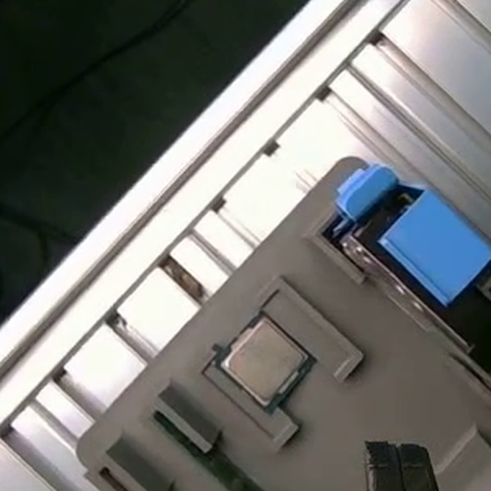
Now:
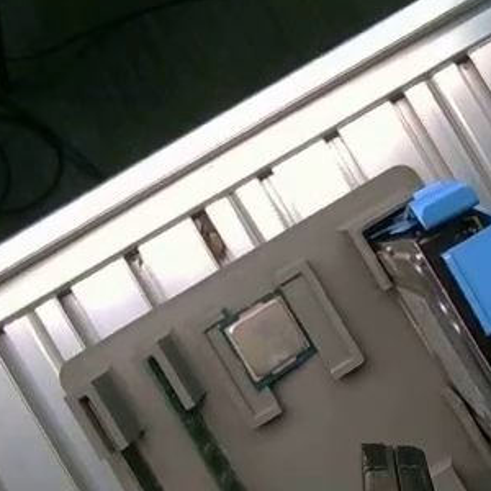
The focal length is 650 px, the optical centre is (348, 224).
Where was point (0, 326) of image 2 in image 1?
[8, 423]
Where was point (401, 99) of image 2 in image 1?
[329, 93]
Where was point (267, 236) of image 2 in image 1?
[237, 263]
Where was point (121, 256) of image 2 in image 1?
[104, 322]
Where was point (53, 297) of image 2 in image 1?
[49, 381]
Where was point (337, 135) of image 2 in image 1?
[277, 145]
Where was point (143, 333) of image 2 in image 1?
[144, 390]
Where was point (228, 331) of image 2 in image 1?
[224, 365]
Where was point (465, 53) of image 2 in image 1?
[377, 30]
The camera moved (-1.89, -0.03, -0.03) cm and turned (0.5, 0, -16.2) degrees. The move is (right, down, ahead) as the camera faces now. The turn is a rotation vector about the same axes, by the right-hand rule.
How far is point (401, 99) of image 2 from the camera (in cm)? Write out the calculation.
Same point in image 1: (329, 93)
Lens distortion: small
With the camera's turn undone = (329, 93) rotated by (-0.5, 0, 16.2) degrees = (365, 99)
Shift in x = 365 - 401 = -36 px
Pixels from centre = 365 - 348 = 17 px
Depth = (focal length * move right - pixels from centre * move ahead) / shift = (650 * (-1.89) - 17 * (-0.03)) / (-36) = (-1228.5 - (-0.51)) / (-36) = -1227.99 / (-36) = 34.1 cm
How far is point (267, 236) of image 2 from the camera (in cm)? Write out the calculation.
Same point in image 1: (237, 263)
Lens distortion: small
With the camera's turn undone = (237, 263) rotated by (-0.5, 0, 16.2) degrees = (230, 236)
Shift in x = 230 - 267 = -37 px
Pixels from centre = 230 - 348 = -118 px
Depth = (focal length * move right - pixels from centre * move ahead) / shift = (650 * (-1.89) - (-118) * (-0.03)) / (-37) = (-1228.5 - 3.54) / (-37) = -1232.04 / (-37) = 33.3 cm
